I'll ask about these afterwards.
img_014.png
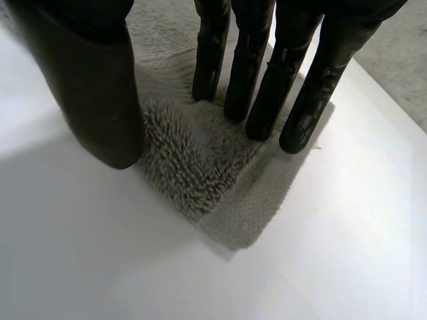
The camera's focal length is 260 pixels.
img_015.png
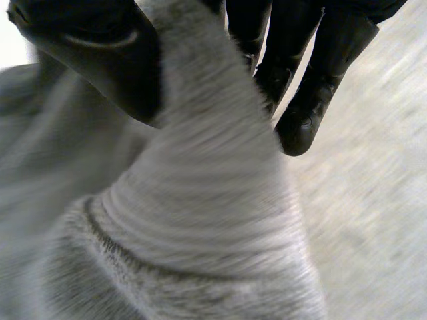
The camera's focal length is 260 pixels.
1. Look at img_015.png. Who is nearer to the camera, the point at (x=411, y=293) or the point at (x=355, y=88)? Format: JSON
{"value": "point at (x=411, y=293)"}
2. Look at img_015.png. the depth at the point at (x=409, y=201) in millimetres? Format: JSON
{"value_mm": 513}
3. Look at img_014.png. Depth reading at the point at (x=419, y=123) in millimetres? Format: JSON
{"value_mm": 518}
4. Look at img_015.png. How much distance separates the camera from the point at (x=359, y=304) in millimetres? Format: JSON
{"value_mm": 469}
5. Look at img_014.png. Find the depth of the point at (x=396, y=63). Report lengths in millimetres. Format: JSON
{"value_mm": 502}
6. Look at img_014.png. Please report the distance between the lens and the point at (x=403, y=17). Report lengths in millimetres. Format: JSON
{"value_mm": 471}
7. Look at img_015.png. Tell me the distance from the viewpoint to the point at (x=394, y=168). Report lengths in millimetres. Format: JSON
{"value_mm": 543}
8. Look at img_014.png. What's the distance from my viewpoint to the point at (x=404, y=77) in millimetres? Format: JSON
{"value_mm": 503}
